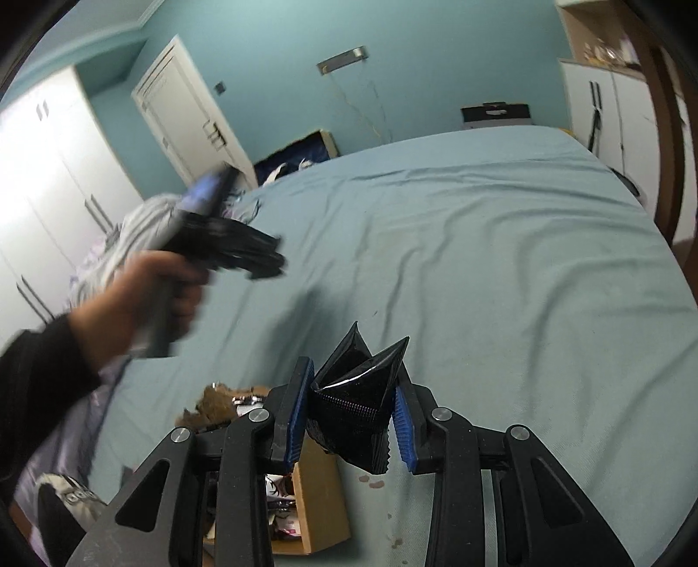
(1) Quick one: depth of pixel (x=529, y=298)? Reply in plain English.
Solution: The distance between the lens and pixel (x=529, y=298) is 0.249 m.
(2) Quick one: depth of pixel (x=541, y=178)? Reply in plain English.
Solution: The distance between the lens and pixel (x=541, y=178) is 0.377 m.
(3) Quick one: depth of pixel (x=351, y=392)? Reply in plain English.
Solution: The distance between the lens and pixel (x=351, y=392) is 0.092 m.
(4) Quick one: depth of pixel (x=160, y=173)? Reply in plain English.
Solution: The distance between the lens and pixel (x=160, y=173) is 2.021 m.
